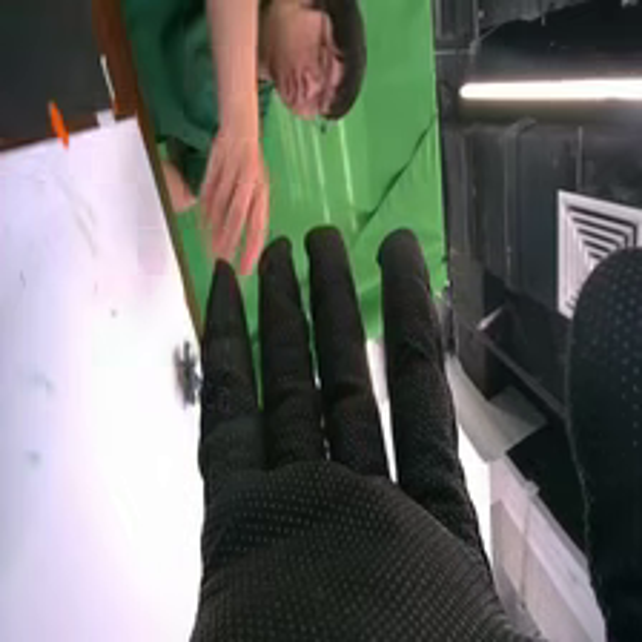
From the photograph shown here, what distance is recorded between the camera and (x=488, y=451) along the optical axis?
1.919m

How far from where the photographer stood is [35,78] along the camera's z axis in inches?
8.79

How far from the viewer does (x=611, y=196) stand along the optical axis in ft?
4.020

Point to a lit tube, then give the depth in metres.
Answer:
(551,90), 1.281 metres

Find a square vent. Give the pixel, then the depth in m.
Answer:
(594, 236), 1.257 m

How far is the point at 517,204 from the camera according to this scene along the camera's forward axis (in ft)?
5.158

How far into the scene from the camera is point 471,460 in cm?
201.7

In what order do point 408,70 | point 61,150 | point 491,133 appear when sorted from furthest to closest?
point 491,133 > point 408,70 > point 61,150

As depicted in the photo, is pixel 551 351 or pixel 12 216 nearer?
pixel 12 216

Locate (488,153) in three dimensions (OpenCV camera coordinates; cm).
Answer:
(84.4, -48.0, 165.5)

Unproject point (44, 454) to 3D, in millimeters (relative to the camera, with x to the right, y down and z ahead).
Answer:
(-151, 41, 172)

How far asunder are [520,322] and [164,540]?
1967mm

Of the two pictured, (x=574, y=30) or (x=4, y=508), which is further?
(x=574, y=30)

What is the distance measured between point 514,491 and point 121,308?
6.899ft

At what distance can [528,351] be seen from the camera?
5.878ft

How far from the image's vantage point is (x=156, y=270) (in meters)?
0.384

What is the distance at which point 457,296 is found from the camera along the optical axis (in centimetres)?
209.5

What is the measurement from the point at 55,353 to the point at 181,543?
0.167m

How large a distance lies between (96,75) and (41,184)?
0.456 ft
